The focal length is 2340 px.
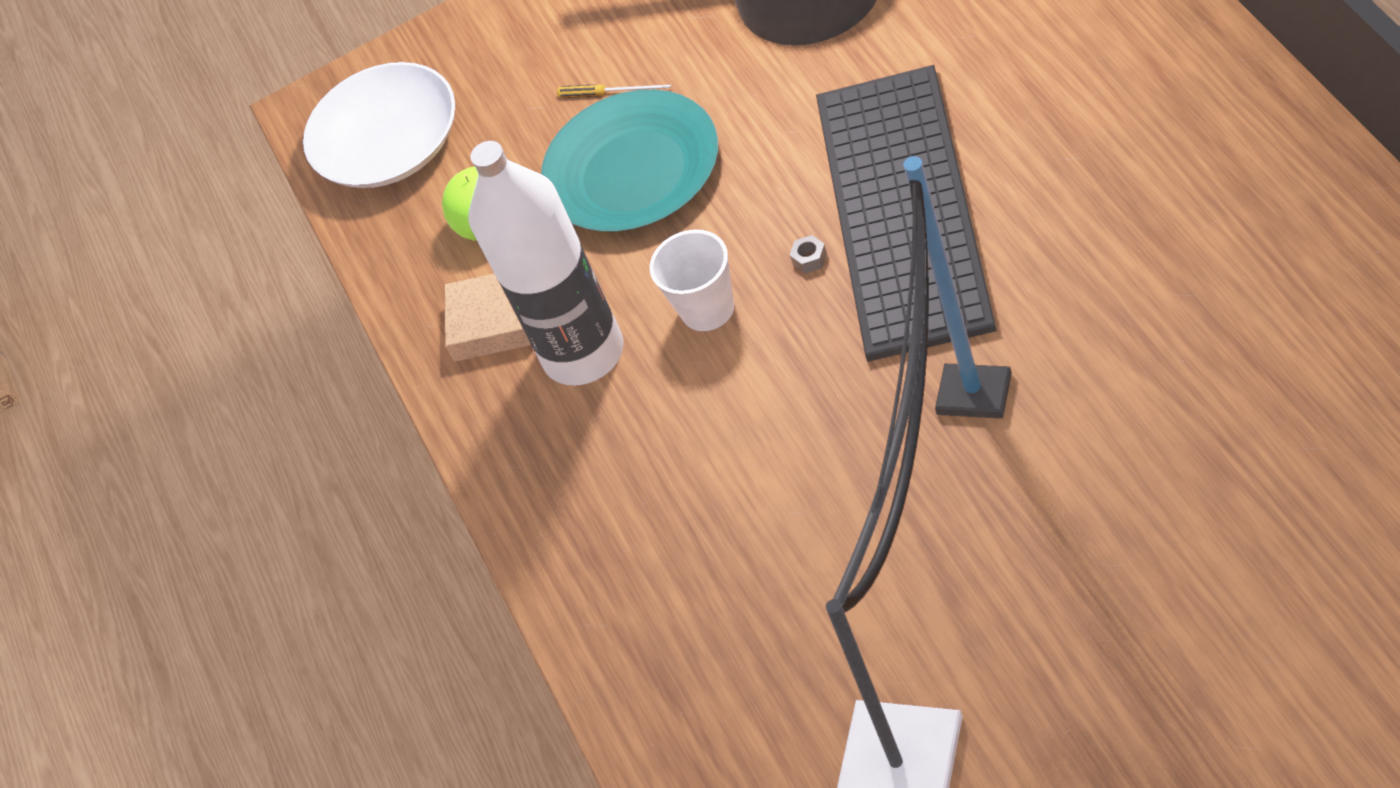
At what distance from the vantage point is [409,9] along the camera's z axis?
12.203ft

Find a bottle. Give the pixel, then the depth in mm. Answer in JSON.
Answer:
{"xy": [542, 269], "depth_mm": 2219}

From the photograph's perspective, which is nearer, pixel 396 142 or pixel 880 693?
pixel 880 693

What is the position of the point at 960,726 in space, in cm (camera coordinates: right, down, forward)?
(22.7, 29.0, 203.9)

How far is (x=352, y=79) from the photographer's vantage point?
265.0 cm

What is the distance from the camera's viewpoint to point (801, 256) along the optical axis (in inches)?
94.04

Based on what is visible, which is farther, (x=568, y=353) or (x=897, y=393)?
(x=568, y=353)

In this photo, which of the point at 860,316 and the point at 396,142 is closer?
the point at 860,316

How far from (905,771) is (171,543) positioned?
4.946 feet

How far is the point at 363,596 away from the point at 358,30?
106.5cm

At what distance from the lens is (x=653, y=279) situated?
7.598 ft

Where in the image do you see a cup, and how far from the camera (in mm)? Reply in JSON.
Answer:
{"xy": [695, 278], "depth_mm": 2382}

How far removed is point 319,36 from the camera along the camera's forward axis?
3.735 metres

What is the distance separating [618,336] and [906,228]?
31.1cm

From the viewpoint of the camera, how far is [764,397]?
2299 mm

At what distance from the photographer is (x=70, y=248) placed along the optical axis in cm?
359.7

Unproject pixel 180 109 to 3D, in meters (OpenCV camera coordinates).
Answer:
(-0.827, -0.453, 3.718)

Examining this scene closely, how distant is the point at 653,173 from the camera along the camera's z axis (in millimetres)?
2501

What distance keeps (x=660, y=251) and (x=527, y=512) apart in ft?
0.963
